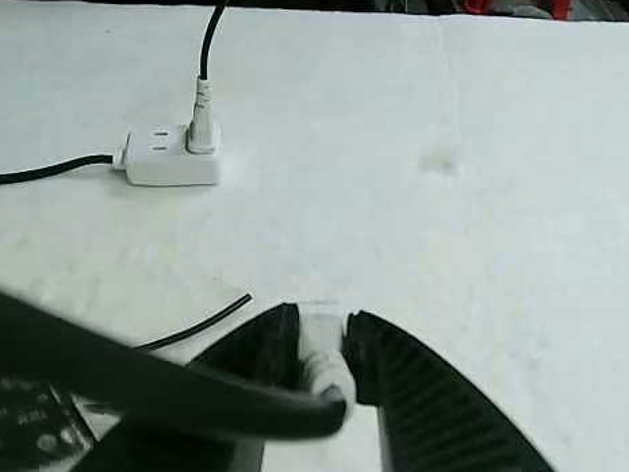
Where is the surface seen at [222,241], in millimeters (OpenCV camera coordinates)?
(-46, 3, 307)

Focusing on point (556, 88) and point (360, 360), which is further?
point (556, 88)

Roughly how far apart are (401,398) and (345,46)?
359 mm

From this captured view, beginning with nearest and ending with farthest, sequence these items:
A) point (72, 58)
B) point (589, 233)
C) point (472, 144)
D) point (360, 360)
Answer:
point (360, 360), point (589, 233), point (472, 144), point (72, 58)

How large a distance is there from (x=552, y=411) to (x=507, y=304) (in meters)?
0.054

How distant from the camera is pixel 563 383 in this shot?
10.15 inches

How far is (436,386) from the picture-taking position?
105 millimetres

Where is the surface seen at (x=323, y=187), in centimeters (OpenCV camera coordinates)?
(0.5, -2.7, 33.3)

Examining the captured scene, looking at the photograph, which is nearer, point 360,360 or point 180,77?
point 360,360

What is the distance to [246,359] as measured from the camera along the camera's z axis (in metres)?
0.115

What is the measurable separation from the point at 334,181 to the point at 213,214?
2.69 inches

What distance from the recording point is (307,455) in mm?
238

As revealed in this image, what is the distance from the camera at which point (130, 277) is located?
0.292 metres

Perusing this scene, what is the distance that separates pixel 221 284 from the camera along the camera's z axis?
29.0 centimetres

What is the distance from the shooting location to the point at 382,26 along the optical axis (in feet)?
1.449

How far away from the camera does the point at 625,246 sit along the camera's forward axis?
12.15 inches

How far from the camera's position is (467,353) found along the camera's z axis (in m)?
0.267

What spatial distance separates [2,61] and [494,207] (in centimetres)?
32.0

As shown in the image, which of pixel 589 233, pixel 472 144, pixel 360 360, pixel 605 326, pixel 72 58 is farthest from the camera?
pixel 72 58

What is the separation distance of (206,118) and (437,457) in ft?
0.801

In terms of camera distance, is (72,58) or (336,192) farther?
(72,58)

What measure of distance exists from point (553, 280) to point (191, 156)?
0.632 ft

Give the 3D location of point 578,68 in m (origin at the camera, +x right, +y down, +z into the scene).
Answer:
(0.184, -0.117, 0.415)
